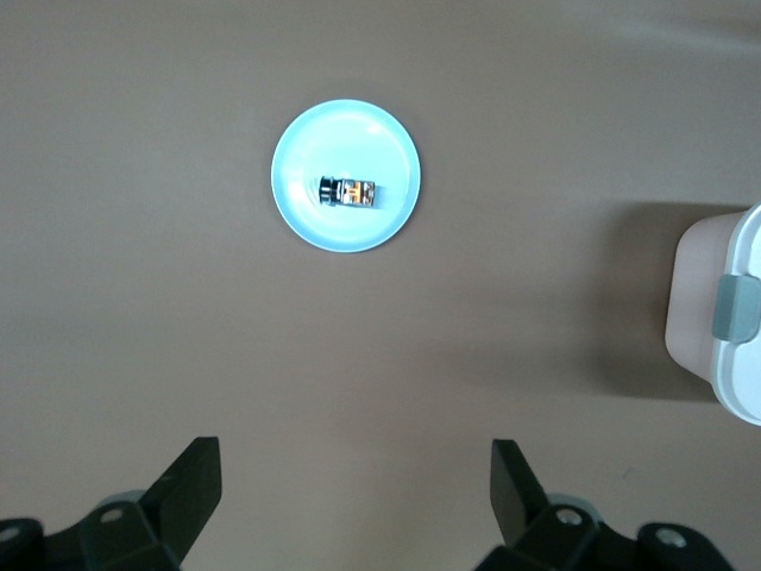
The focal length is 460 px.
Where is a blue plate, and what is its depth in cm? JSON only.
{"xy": [341, 137], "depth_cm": 57.8}
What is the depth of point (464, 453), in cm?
62.7
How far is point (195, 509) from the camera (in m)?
0.133
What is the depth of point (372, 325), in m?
0.610
